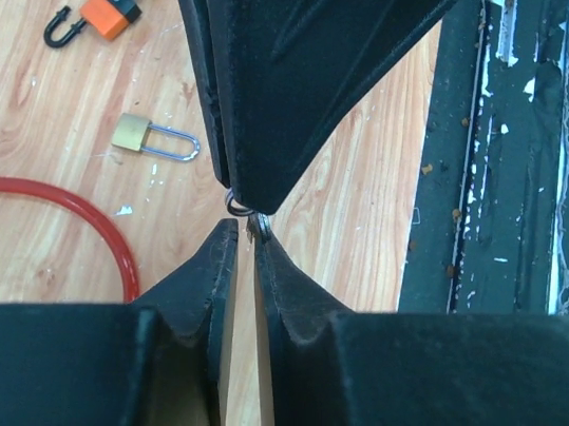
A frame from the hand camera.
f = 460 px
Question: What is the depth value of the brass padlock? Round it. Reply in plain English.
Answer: I'd say 39 centimetres.

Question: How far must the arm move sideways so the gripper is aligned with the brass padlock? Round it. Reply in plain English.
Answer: Looks like 10 centimetres to the left.

